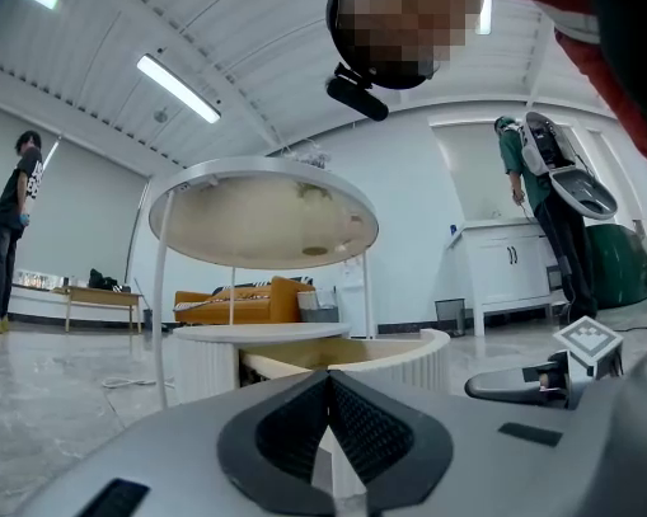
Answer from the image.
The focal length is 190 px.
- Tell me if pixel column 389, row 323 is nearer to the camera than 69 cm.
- Nope.
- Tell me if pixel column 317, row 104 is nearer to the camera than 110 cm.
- Nope.
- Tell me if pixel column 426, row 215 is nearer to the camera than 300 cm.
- Yep.
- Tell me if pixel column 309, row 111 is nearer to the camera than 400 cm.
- Yep.
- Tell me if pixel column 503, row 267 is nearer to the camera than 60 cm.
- Nope.
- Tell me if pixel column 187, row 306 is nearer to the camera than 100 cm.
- Nope.
